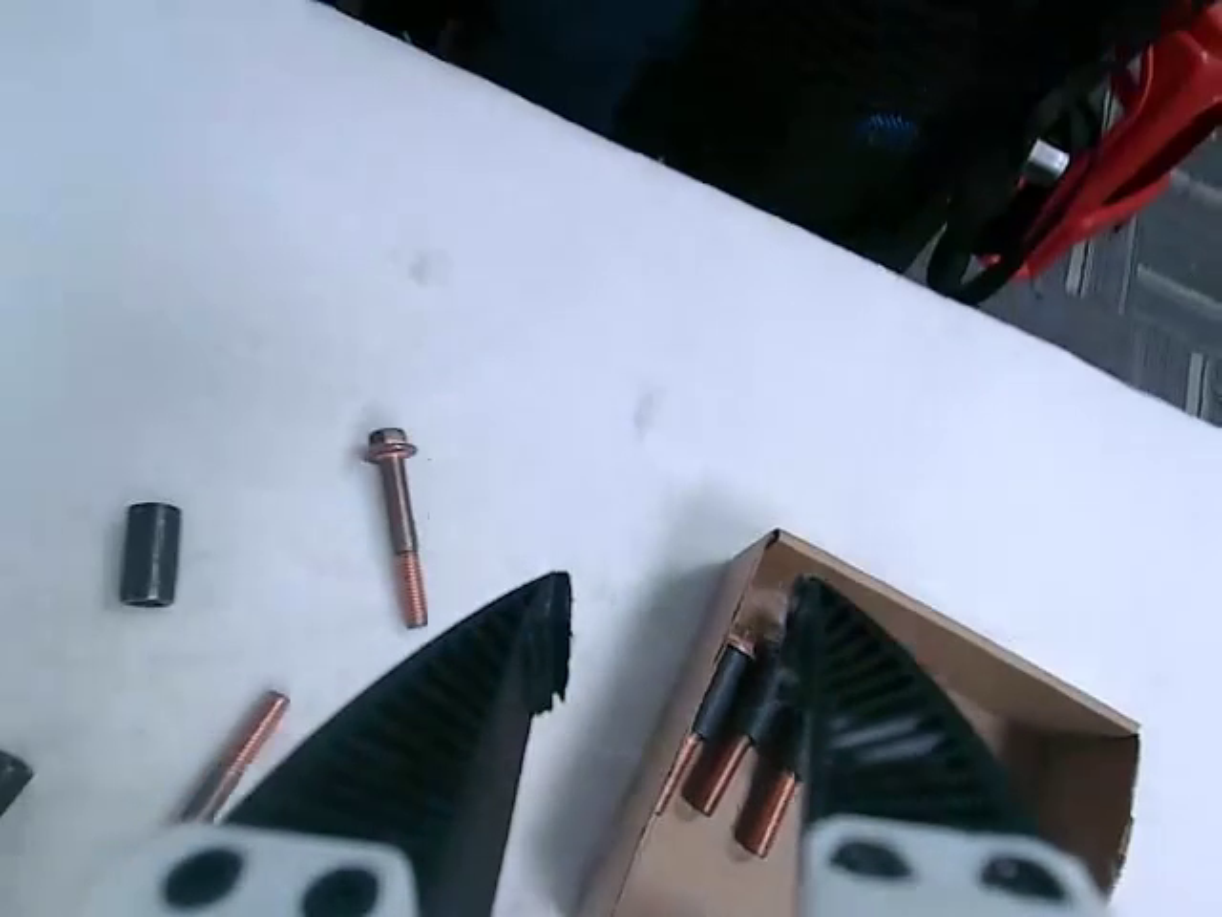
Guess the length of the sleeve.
3.5 cm

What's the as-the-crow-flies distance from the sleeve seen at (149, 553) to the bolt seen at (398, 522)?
8.0 cm

